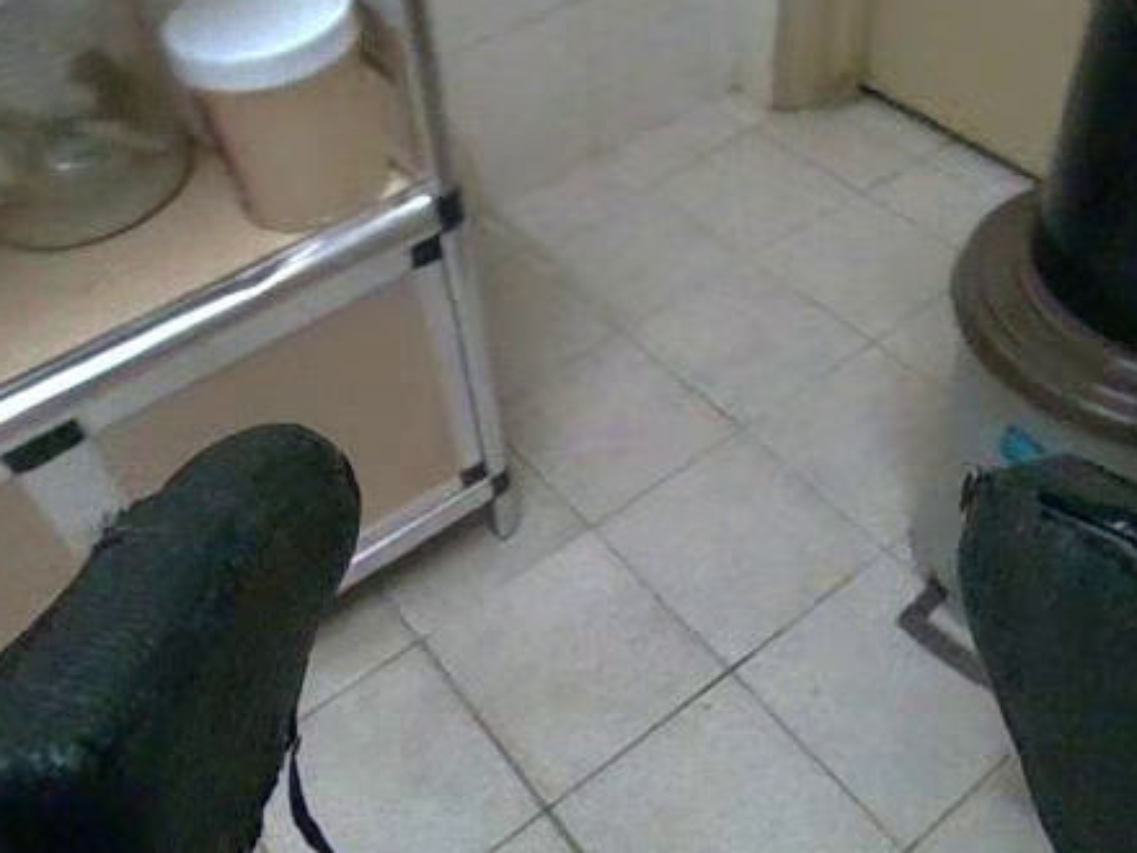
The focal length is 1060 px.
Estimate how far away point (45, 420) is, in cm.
60.6
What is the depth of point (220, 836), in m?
0.072
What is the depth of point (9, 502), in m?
0.625
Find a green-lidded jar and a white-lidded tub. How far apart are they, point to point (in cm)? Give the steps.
Green-lidded jar: pixel (1, 47), depth ≈ 59.2 cm
White-lidded tub: pixel (275, 102), depth ≈ 60.8 cm
Offset across the image ≈ 15.3 cm
Depth offset = 60.8 − 59.2 = 1.6 cm
Straight-line distance = √(offset across the image² + depth offset²) = √(15.3² + 1.6²) = 15.4 cm
